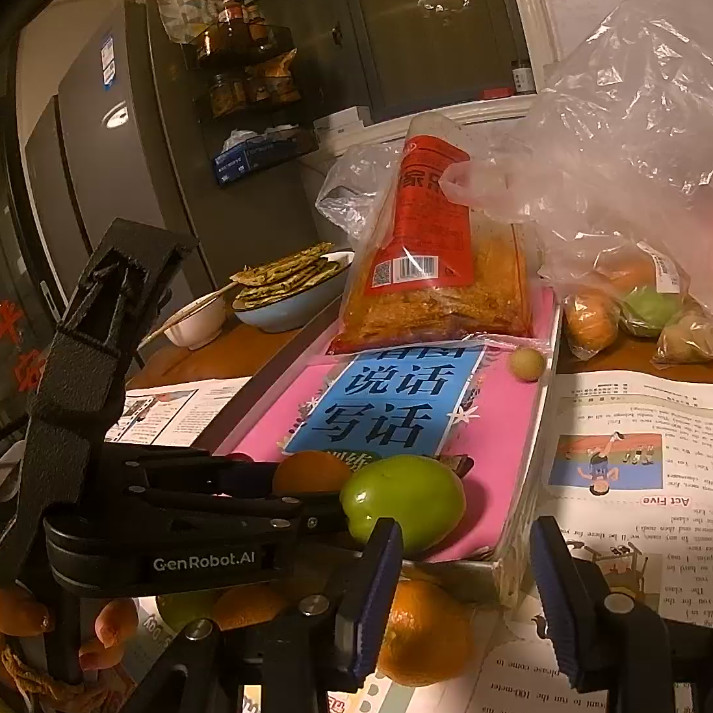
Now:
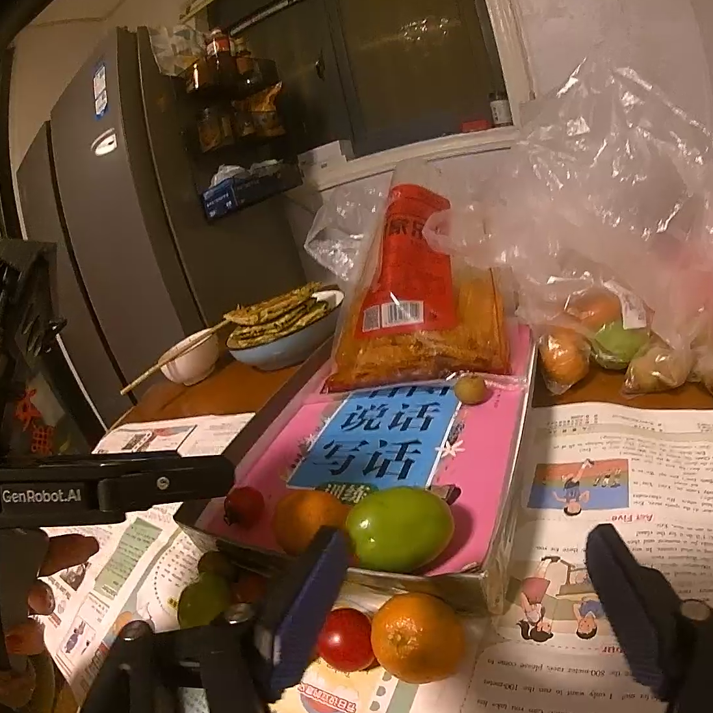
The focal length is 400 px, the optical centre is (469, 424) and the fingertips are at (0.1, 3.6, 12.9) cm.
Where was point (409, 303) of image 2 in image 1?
[423, 258]
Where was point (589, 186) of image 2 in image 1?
[623, 138]
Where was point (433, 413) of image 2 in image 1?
[446, 376]
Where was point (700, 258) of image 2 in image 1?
out of view
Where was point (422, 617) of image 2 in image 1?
[422, 610]
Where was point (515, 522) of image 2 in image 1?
[535, 500]
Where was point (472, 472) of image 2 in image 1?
[487, 441]
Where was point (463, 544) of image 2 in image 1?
[475, 524]
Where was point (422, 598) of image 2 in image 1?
[424, 588]
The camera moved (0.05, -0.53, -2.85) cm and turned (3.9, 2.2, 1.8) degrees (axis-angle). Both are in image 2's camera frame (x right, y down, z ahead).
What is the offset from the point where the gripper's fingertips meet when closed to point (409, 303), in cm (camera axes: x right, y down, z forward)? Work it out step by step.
Same point in image 1: (423, 258)
Lens distortion: too large to triangulate
Depth by eye ≈ 32.8 cm
Right of the camera ≈ -5.1 cm
Down from the camera ≈ -10.4 cm
Offset = (right, down, depth) - fingertips = (-5.1, -10.4, 32.8) - (0.1, 3.6, 12.9) = (-5.2, -14.0, 19.9) cm
Would closing now pinch that exact spot? no
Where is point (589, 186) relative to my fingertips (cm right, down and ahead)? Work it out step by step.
Same point in image 1: (623, 138)
Lens distortion: too large to triangulate
Depth by eye ≈ 24.1 cm
Right of the camera ≈ 8.6 cm
Down from the camera ≈ -17.1 cm
Offset = (right, down, depth) - fingertips = (8.6, -17.1, 24.1) - (0.1, 3.6, 12.9) = (8.5, -20.7, 11.2) cm
Would closing now pinch that exact spot? no
